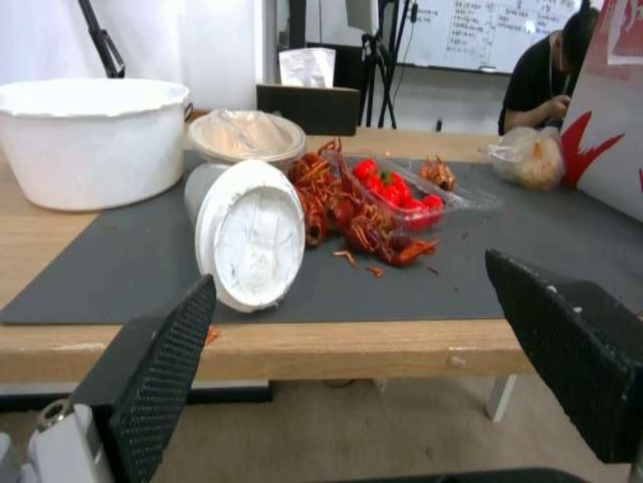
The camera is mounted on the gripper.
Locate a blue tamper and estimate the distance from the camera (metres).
There isn't a blue tamper in this view.
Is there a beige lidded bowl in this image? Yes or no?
Yes
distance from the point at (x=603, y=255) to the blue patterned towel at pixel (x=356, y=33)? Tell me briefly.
I can't see the blue patterned towel here.
